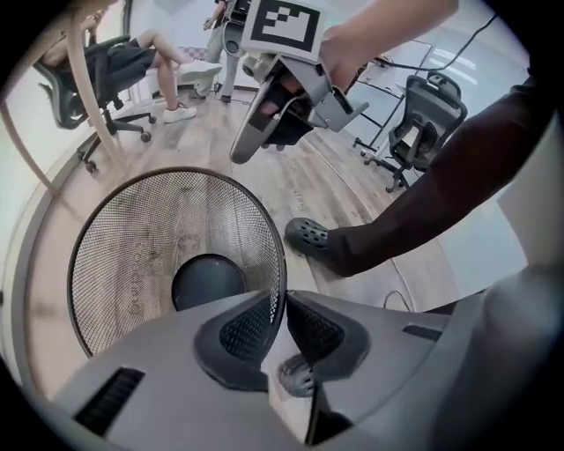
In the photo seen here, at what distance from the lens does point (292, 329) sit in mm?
95

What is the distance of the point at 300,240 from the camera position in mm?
398

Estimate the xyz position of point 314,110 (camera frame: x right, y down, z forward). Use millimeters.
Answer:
(41, -136, 124)

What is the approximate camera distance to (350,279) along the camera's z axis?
0.433 meters

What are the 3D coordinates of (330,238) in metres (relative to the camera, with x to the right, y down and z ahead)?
(0.152, 0.036, 0.375)

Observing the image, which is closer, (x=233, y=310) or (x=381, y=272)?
(x=233, y=310)

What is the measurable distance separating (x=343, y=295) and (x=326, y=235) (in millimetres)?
221

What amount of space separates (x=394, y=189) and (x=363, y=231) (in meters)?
1.266

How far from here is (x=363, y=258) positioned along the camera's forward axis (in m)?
0.315

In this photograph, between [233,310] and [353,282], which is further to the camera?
[353,282]

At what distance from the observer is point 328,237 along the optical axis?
380 millimetres

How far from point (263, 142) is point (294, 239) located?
0.313 metres

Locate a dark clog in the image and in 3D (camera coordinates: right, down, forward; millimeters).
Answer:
(310, 235), at (94, 29, 391)

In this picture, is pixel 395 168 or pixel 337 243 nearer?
pixel 337 243

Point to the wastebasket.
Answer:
(133, 264)

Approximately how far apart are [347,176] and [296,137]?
838 mm

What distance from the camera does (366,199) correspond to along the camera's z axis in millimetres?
761

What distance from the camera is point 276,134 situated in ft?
0.542

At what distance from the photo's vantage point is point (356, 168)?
99.5 centimetres
